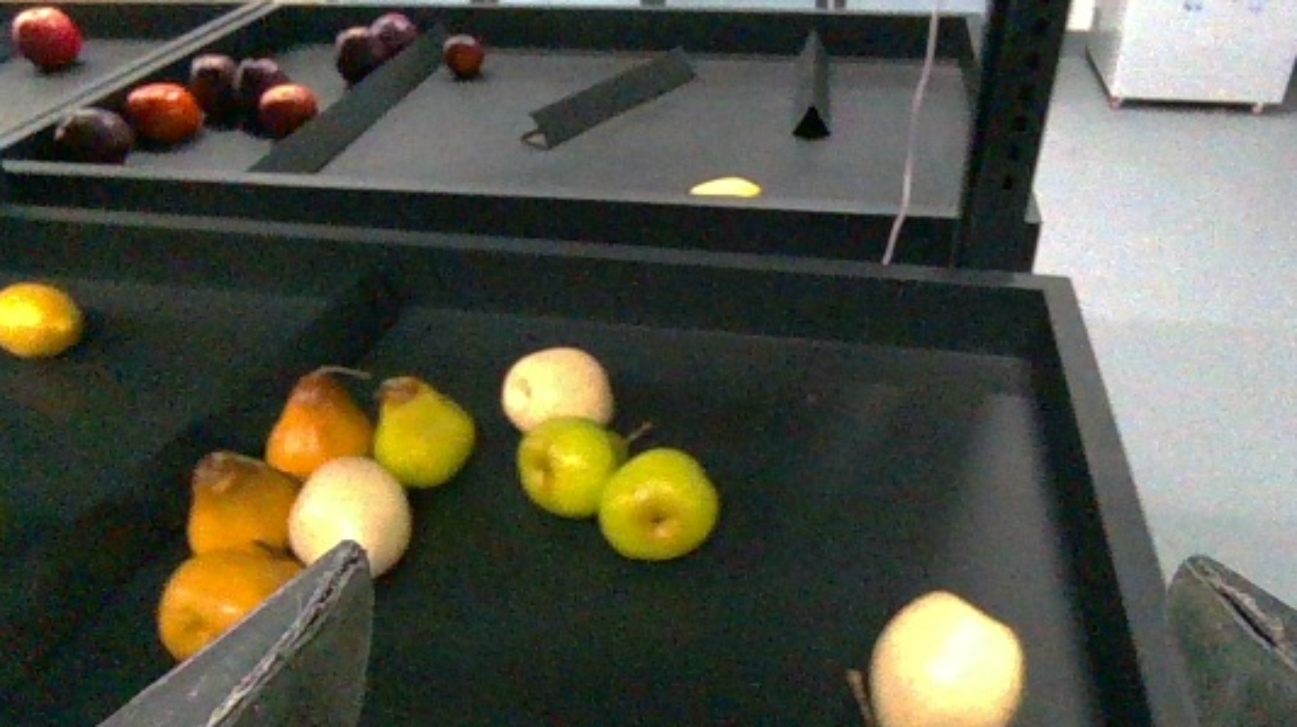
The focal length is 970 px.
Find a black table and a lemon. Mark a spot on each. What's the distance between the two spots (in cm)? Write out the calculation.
Black table: pixel (981, 477), depth ≈ 72.7 cm
Lemon: pixel (32, 319), depth ≈ 85.4 cm
Offset across the image ≈ 81.3 cm
Depth offset = 85.4 - 72.7 = 12.7 cm
Straight-line distance = √(offset across the image² + depth offset²) = √(81.3² + 12.7²) = 82.3 cm
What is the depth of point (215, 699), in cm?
7.4
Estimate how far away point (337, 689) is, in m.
0.089
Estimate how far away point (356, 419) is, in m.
0.723
